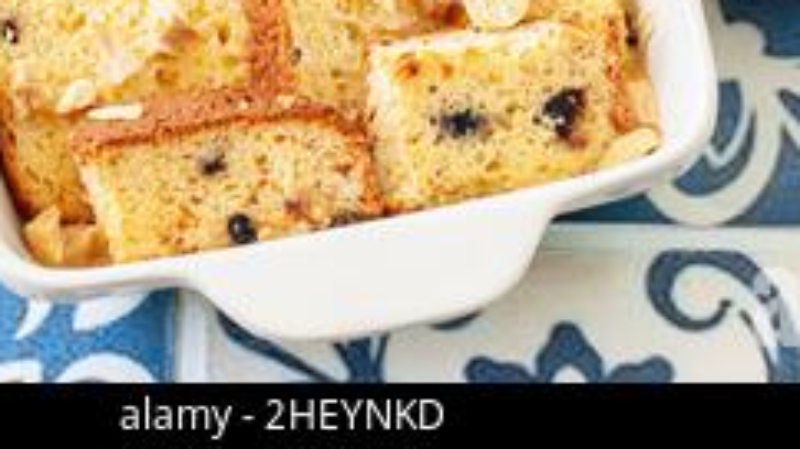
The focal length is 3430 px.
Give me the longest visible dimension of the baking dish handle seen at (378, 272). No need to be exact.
Around 8 cm
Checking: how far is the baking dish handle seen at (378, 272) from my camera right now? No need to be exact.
Around 82 cm
